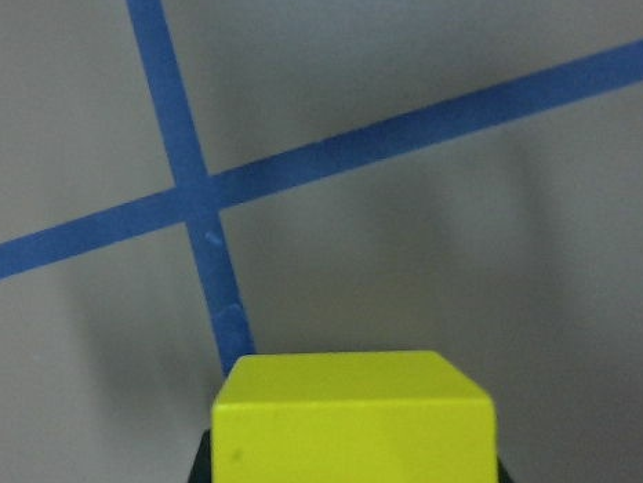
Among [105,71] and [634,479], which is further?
[105,71]

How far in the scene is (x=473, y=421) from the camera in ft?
0.386

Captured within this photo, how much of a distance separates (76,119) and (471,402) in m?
0.131

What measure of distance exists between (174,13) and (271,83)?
3.5 cm

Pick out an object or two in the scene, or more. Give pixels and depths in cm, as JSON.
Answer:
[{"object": "yellow block", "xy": [355, 453], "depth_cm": 11.7}]

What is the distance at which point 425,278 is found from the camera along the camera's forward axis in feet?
0.541

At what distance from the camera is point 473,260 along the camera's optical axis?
0.536 ft

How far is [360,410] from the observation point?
0.385 ft

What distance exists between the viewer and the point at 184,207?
0.174m

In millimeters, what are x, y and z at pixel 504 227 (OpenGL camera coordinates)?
(46, 4, -162)

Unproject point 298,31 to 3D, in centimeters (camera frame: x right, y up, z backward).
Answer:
(-0.6, 5.6, -17.1)

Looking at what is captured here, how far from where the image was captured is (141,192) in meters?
0.176

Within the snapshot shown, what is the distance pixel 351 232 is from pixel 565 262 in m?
0.053

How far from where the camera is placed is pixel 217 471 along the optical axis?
0.118m

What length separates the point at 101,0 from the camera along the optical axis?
0.178m

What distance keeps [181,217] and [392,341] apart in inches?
2.59
